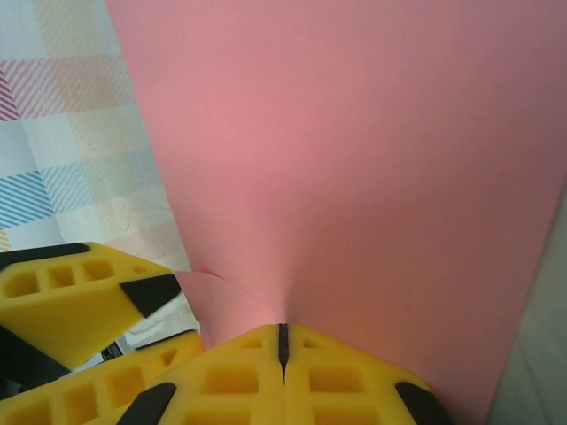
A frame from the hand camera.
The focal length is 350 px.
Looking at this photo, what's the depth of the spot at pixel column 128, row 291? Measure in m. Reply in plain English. 0.134 m.
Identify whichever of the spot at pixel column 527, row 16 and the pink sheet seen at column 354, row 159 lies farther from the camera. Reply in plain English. The pink sheet seen at column 354, row 159 is more distant.
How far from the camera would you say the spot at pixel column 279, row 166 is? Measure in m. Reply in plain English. Estimated at 0.074 m.
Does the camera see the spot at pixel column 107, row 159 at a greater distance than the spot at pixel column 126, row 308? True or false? True.
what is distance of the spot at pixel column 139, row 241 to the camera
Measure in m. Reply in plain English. That's 0.193 m.
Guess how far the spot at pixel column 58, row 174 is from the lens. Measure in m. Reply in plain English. The camera is 0.381 m from the spot at pixel column 58, row 174.
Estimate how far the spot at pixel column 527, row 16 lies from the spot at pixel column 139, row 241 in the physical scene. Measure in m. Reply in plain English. 0.191 m or so.
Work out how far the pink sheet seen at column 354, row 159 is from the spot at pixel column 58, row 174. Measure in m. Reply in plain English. Just about 0.413 m.
